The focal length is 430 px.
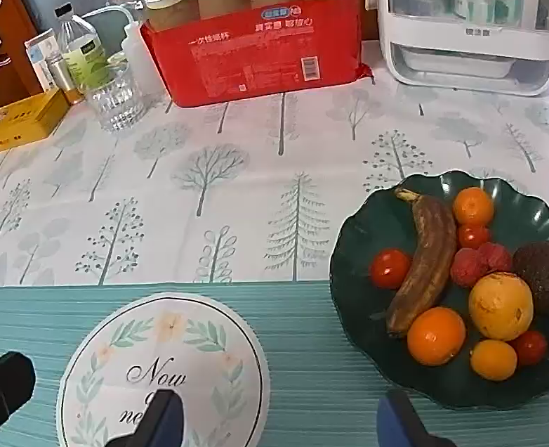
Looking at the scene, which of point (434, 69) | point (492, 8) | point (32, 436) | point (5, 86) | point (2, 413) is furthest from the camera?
point (5, 86)

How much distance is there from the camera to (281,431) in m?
0.29

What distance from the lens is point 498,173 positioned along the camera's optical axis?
434 mm

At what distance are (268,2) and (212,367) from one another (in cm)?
43.5

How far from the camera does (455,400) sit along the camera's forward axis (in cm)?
26.1

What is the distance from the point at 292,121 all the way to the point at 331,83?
100 mm

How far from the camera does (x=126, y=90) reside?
0.63 meters

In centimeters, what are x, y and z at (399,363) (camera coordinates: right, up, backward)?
(9.3, -10.1, -29.5)

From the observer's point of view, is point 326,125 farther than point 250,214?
Yes

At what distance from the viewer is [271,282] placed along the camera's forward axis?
38.9 centimetres

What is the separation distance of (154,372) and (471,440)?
26.7 centimetres

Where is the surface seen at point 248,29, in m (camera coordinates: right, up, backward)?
(-0.033, 0.255, -0.521)

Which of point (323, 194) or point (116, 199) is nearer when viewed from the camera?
point (323, 194)

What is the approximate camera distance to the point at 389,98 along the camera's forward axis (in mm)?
558

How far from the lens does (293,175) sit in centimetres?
48.4

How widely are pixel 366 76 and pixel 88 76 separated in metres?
0.47

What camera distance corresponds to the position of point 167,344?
36.4 centimetres

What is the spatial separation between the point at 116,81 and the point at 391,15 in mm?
404

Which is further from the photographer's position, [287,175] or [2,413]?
[287,175]

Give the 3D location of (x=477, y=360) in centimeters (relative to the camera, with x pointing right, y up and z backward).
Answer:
(15.0, -9.7, -27.9)

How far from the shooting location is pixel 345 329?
0.31m

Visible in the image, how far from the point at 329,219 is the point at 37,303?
1.101ft

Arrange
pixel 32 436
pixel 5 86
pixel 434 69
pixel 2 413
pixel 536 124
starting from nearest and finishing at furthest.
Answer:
pixel 2 413, pixel 32 436, pixel 536 124, pixel 434 69, pixel 5 86
